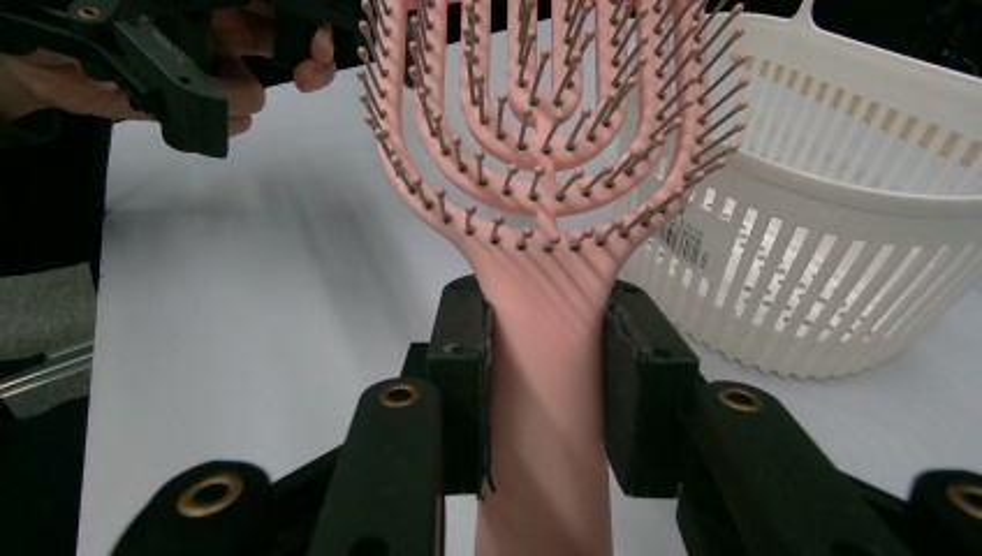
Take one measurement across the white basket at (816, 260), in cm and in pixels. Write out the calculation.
Physical size ≈ 13.8 cm
Edge pixels: (759, 366), (903, 57)
Size in the image = √((903 − 759)² + (366 − 57)²) = 341 px
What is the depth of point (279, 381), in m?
0.235
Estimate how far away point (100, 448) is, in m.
0.215
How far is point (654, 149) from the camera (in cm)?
8.3
